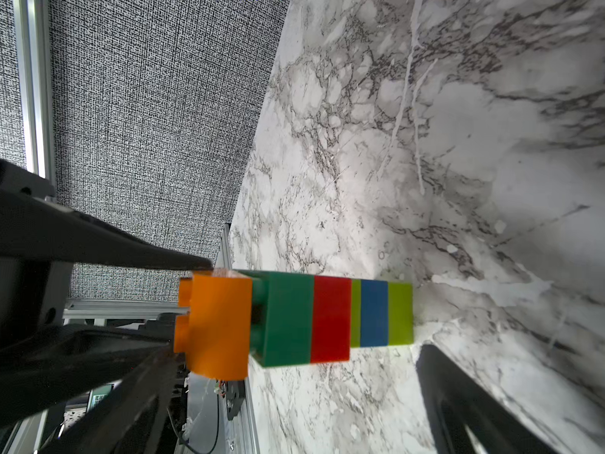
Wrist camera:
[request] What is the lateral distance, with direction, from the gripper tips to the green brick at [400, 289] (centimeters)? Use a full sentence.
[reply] The lateral offset of the green brick at [400, 289] from the gripper fingertips is 5.9 centimeters right.
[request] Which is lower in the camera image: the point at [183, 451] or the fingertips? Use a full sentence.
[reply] The point at [183, 451] is lower in the camera image.
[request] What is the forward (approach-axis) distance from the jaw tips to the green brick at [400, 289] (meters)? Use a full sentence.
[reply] Looking down the gripper's axis, the fingertips are behind the green brick at [400, 289] by 0.050 meters.
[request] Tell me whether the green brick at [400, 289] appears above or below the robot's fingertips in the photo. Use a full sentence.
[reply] In the photo, the green brick at [400, 289] is above the robot's fingertips.
